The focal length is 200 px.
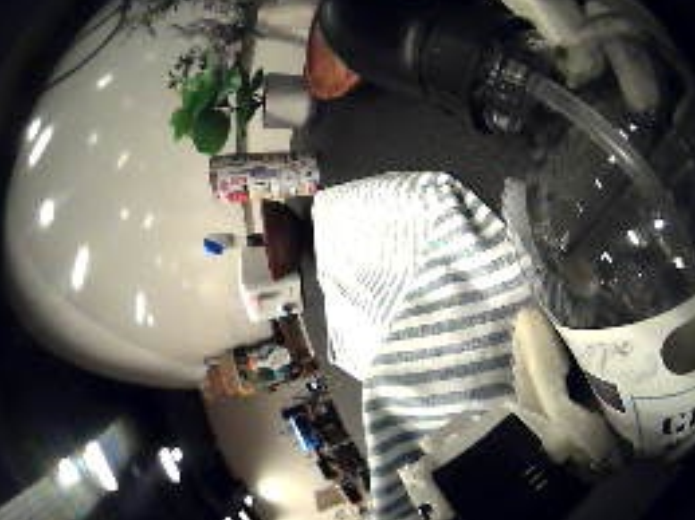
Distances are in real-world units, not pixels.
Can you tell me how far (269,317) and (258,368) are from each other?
103.4cm

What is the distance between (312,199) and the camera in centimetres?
40.8

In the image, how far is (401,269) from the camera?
6.91 inches

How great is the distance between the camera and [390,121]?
6.18 inches

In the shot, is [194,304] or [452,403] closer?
[452,403]

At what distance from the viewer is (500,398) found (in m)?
0.063

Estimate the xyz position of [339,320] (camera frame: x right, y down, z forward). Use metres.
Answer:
(-0.015, 0.102, 0.337)

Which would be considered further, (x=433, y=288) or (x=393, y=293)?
(x=393, y=293)

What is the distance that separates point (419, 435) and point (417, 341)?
56 millimetres

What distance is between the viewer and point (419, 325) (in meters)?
0.100

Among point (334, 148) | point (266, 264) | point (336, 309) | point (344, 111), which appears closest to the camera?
point (344, 111)

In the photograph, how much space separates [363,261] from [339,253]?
0.208 ft

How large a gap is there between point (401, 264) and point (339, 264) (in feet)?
0.436

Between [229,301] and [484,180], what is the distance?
4.899 feet

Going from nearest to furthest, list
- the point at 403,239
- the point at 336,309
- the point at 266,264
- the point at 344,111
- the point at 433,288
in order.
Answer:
the point at 433,288
the point at 403,239
the point at 344,111
the point at 336,309
the point at 266,264

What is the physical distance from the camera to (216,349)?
6.422ft

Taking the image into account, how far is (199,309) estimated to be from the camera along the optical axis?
1.206 meters

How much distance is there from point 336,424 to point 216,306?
4.428m

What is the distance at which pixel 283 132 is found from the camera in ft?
1.825

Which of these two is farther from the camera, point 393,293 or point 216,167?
point 216,167

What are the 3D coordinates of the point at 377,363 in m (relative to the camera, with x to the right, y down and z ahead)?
(0.015, 0.057, 0.103)

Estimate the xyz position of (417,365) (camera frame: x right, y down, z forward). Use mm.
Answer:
(34, 54, 91)

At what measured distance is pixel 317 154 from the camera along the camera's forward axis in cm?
34.6
